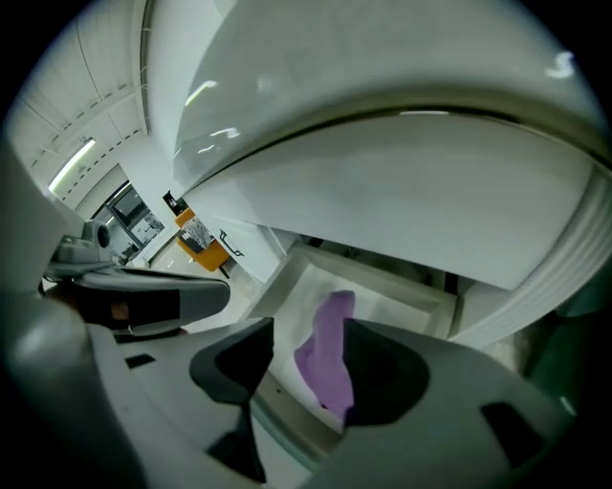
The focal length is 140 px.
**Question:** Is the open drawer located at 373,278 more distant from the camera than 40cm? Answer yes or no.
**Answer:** No

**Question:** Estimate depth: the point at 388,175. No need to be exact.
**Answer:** The depth at the point at 388,175 is 6cm.

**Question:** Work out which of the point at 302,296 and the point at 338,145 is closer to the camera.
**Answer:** When the point at 302,296 and the point at 338,145 are compared by distance to the camera, the closer is the point at 338,145.

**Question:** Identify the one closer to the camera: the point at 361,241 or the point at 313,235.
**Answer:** Comparing the point at 361,241 with the point at 313,235, the nearer to the camera is the point at 361,241.

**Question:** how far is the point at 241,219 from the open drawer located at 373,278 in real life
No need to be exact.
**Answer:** The straight-line distance between the open drawer located at 373,278 and the point at 241,219 is 23cm.

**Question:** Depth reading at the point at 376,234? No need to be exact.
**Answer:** The point at 376,234 sits 10cm from the camera.

